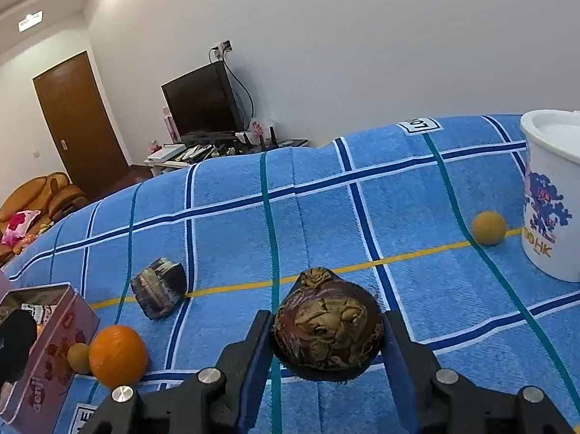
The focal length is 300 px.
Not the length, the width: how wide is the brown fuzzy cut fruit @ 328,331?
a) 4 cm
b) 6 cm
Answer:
a) 4 cm
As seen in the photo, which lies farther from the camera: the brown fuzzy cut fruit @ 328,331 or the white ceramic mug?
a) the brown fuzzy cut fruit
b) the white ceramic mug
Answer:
b) the white ceramic mug
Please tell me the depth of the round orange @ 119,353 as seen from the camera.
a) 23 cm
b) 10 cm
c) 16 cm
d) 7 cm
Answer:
c) 16 cm
